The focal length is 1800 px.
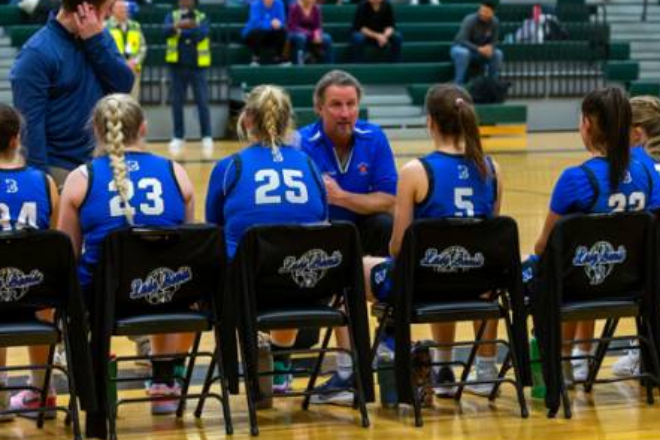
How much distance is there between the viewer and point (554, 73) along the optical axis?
80.1 feet

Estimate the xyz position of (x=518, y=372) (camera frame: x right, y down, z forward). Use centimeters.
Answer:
(75, 60, 712)

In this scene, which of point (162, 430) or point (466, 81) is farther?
point (466, 81)

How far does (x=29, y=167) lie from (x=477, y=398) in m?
2.09

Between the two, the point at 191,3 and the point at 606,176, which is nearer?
the point at 606,176

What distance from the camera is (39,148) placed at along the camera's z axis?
7622 mm

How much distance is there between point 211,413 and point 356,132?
5.03 feet

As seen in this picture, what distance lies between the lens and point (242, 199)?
23.7 feet

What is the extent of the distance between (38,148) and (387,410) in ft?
6.05

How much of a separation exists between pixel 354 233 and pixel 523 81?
57.7ft

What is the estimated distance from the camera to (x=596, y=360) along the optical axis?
24.4 ft

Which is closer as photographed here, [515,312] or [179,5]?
[515,312]

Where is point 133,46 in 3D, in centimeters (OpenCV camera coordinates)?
(-228, -201, 2094)

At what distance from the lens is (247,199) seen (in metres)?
7.22

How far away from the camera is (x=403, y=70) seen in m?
23.6

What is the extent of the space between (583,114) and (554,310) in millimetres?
941

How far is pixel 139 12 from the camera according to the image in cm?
2234

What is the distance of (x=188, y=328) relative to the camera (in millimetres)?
6732

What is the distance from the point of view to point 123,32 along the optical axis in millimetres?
20850

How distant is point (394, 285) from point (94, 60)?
66.5 inches

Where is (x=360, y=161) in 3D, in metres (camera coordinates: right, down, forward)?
(0.14, -0.26, 8.05)
